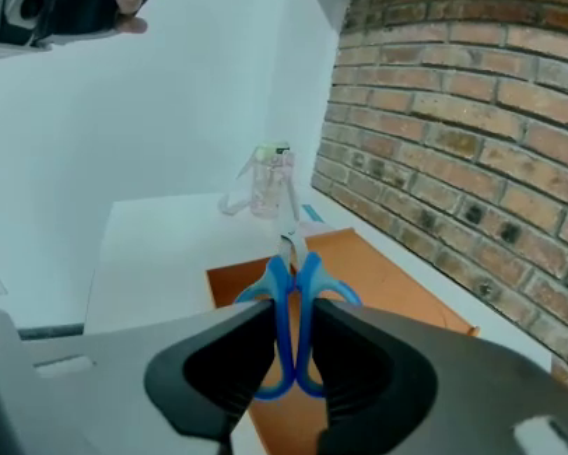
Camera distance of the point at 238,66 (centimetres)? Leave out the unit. 45.0
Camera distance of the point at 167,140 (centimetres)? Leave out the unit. 47.0
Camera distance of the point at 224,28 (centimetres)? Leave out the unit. 38.2
